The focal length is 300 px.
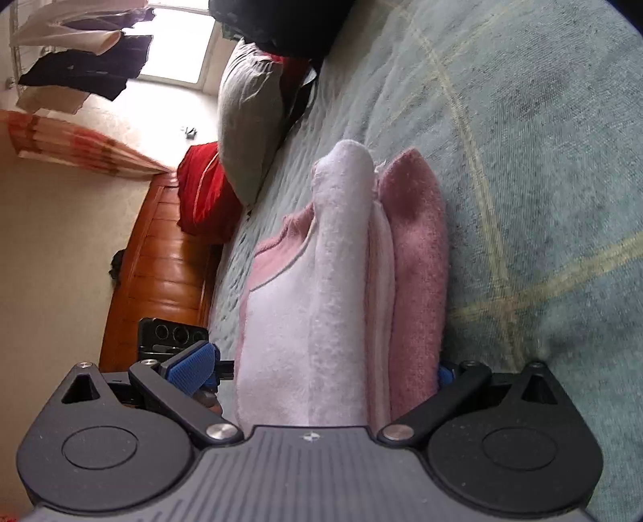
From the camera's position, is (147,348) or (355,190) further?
(147,348)

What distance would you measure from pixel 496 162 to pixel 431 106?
67 mm

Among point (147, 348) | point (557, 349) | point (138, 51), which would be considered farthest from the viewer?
point (138, 51)

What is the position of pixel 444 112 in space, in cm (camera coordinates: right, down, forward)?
(7.2, -8.9, 13.3)

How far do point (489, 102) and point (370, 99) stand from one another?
0.468 ft

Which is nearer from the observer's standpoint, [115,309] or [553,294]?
[553,294]

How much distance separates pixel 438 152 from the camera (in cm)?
13.6

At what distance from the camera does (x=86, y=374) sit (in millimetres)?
69

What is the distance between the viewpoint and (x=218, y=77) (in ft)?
7.125

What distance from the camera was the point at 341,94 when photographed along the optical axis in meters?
0.307

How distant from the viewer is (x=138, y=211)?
5.105 feet

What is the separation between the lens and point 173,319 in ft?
4.566

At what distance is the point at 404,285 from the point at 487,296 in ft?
0.109

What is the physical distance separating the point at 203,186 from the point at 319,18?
0.958 meters

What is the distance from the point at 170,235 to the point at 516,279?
169.0 centimetres

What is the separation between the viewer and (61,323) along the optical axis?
116.5 centimetres

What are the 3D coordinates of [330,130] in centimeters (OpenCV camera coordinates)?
(2.1, -16.7, 31.4)

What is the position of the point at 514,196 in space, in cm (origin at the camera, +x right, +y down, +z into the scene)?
(7.7, -3.0, 9.2)

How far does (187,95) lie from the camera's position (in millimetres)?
2016

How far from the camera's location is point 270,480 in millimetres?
44

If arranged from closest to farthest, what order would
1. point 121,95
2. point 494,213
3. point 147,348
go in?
point 494,213, point 147,348, point 121,95

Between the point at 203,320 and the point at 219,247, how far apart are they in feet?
1.350

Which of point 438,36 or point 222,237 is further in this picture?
point 222,237
